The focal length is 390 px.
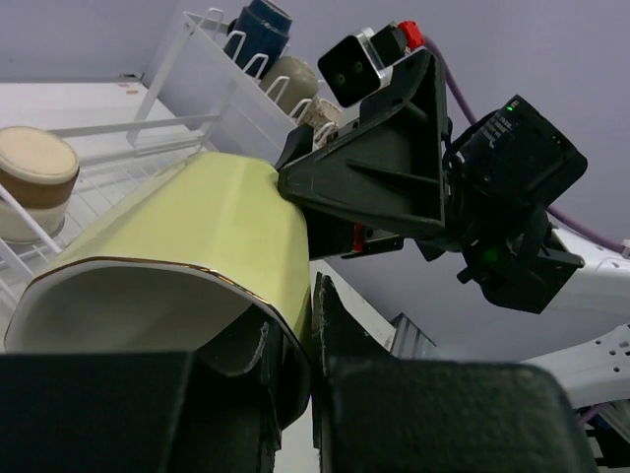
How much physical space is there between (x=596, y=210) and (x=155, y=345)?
70.0 cm

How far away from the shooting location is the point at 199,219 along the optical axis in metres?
0.11

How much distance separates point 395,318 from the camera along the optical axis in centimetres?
80.3

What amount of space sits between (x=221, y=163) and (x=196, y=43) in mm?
731

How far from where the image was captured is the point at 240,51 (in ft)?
1.53

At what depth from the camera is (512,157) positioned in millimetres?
249

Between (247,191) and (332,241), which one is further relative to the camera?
(332,241)

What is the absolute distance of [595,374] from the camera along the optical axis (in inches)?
15.62

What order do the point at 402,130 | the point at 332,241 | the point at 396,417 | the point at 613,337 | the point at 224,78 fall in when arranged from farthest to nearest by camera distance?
the point at 224,78 > the point at 613,337 > the point at 332,241 > the point at 402,130 > the point at 396,417

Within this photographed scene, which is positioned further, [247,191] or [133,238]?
[247,191]

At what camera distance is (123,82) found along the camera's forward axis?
723mm

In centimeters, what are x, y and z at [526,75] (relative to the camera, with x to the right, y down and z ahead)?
(31.7, -25.4, 58.8)

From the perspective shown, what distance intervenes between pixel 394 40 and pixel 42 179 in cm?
30.2

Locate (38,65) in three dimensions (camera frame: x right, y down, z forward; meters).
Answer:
(-0.439, -0.270, 0.590)

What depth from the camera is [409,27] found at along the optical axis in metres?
0.26

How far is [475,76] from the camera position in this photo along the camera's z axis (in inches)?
24.04

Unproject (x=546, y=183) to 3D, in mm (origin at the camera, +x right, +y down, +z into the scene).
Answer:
(153, -38, 258)

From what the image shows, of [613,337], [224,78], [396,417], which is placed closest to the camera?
[396,417]

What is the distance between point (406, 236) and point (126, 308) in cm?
12.6

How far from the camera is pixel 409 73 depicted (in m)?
0.20

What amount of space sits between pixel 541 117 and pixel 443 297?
56.1 centimetres

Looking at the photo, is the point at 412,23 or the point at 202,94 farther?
the point at 202,94

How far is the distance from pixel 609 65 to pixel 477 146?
0.47 m
